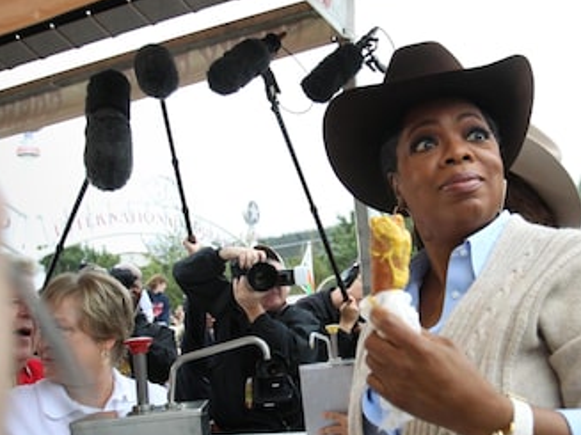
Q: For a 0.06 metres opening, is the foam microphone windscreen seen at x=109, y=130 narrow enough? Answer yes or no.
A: no
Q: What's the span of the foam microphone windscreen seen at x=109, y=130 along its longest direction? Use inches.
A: approx. 11.2 inches
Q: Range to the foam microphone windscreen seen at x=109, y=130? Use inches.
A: approx. 79.6 inches
